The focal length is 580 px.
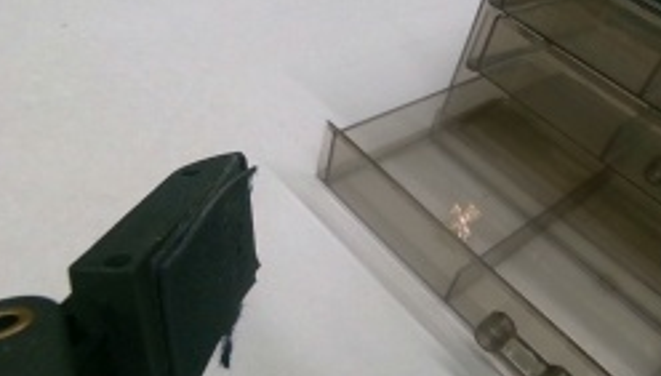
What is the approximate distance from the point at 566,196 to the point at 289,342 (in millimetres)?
135

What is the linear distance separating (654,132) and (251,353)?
0.167m

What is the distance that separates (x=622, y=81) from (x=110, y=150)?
7.94 inches

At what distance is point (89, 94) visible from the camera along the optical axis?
0.258 metres

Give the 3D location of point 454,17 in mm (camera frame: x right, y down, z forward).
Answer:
(87, -120, 391)

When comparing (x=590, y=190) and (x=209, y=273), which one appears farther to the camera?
(x=590, y=190)

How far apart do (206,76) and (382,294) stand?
0.142 m

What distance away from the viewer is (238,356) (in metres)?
0.183

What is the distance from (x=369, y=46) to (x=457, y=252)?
179 millimetres

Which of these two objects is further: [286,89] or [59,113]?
[286,89]

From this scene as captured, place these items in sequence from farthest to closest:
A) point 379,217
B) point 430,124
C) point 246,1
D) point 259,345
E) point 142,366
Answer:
point 246,1 > point 430,124 > point 379,217 > point 259,345 > point 142,366

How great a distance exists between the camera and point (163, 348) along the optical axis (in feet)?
0.230

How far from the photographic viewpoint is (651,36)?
197 mm

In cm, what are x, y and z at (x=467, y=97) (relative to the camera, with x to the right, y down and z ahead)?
(6.8, -4.5, 27.7)

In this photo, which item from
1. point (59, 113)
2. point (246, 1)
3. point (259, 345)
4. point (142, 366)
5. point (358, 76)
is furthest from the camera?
point (246, 1)

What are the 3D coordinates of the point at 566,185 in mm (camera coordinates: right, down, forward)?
(117, -1, 272)

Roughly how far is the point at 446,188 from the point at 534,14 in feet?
0.275

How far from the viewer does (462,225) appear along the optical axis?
0.239 m

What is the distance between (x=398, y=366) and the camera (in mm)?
189

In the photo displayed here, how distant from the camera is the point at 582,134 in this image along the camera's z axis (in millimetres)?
232

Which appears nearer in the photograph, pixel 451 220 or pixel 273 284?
pixel 273 284

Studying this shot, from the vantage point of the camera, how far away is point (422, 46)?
1.153 feet

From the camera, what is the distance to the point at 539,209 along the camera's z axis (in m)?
0.257
